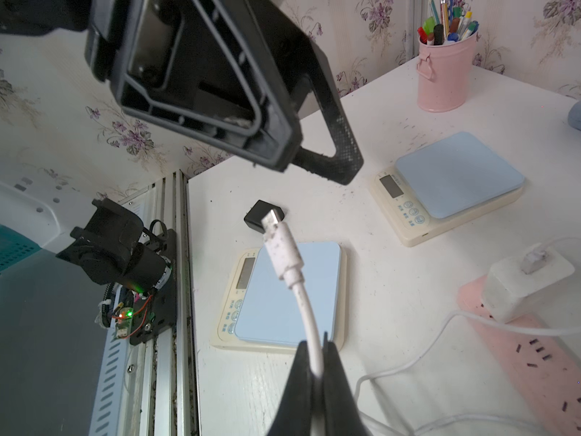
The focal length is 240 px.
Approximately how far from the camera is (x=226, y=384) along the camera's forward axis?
309 mm

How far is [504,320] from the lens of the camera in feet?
0.688

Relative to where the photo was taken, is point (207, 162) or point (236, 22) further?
point (207, 162)

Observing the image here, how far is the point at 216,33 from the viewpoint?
84 millimetres

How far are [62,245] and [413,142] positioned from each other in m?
0.539

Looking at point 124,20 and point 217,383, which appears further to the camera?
point 217,383

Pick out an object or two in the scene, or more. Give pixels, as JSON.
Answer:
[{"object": "white cable", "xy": [299, 275]}]

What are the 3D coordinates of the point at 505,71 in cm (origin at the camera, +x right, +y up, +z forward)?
(45.8, 29.2, 47.2)

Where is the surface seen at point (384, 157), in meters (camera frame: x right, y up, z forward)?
(0.177, 0.106, 0.441)

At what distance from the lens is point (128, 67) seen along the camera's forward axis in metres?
0.099

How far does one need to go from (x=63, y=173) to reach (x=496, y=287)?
822 mm

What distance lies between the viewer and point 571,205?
274 millimetres

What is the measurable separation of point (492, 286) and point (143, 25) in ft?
0.938

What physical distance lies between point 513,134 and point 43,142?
0.903 metres

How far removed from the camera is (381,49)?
644 millimetres

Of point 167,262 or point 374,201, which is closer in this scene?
point 374,201

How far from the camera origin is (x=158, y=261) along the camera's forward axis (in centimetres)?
42.9

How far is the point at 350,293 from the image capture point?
31.6 centimetres
